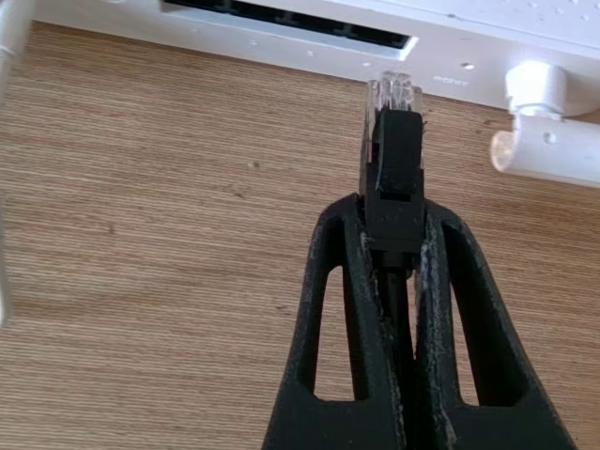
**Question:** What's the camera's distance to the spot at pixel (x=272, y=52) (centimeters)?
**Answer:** 15.8 cm.

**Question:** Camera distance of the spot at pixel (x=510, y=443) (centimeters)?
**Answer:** 7.5 cm.

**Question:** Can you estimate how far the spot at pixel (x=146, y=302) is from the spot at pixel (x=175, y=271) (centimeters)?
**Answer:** 1.0 cm.

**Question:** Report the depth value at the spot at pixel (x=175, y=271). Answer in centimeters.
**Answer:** 15.2 cm.

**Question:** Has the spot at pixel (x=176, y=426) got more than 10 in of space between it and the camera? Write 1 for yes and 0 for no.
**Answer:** 0

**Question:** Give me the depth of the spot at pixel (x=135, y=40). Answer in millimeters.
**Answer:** 162 mm.

